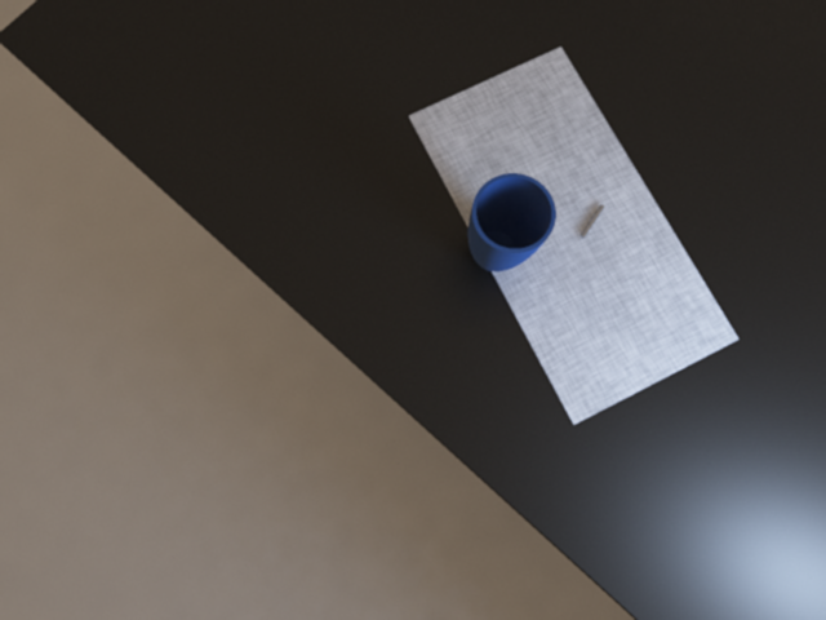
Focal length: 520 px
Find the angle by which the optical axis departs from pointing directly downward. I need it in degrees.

10

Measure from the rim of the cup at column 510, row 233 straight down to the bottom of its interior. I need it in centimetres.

11.1

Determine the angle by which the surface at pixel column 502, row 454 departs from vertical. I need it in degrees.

90

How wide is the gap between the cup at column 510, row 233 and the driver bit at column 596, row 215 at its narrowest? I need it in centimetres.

7.1

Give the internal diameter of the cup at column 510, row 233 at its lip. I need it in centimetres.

6.7

